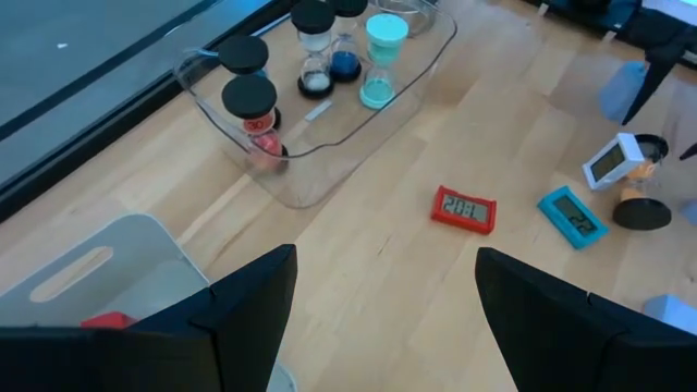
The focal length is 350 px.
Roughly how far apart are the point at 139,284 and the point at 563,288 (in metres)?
0.343

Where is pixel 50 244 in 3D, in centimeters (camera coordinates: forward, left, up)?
(33.3, 28.8, -4.3)

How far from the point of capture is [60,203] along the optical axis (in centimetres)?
35.4

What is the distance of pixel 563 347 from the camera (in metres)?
0.068

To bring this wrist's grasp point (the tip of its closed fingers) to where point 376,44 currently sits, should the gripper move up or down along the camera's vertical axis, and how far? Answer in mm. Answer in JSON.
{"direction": "up", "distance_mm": 179}

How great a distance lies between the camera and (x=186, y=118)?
0.417 metres

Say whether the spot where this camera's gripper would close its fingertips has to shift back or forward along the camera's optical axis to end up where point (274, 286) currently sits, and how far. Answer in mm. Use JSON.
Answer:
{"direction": "back", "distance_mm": 23}

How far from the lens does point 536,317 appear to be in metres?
0.076

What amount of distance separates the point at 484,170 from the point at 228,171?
28.8 cm

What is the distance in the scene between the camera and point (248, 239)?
1.141 feet

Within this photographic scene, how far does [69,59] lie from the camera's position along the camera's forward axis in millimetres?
1626

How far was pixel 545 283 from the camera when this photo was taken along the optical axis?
0.258ft

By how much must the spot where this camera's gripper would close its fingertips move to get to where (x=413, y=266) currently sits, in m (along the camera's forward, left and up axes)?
(0.234, -0.050, -0.046)

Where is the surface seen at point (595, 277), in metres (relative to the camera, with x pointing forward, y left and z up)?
(0.349, -0.243, -0.077)

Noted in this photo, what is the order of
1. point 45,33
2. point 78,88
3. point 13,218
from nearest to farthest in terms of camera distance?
point 13,218 < point 78,88 < point 45,33

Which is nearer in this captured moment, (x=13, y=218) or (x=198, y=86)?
(x=13, y=218)

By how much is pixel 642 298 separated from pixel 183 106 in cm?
53.8

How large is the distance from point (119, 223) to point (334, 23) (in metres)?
0.290

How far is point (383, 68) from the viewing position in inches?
15.57

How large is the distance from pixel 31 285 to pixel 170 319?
26.6 centimetres

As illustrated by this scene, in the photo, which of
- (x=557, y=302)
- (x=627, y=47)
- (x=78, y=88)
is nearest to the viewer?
(x=557, y=302)

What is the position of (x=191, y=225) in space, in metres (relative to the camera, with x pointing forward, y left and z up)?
(0.351, 0.160, -0.026)

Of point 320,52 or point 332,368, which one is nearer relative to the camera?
point 332,368

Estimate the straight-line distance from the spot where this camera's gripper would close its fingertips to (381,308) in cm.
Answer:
22.8

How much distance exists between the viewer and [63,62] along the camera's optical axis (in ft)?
5.288

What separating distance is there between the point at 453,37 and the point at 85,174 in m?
0.503

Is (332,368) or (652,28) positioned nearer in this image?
(332,368)
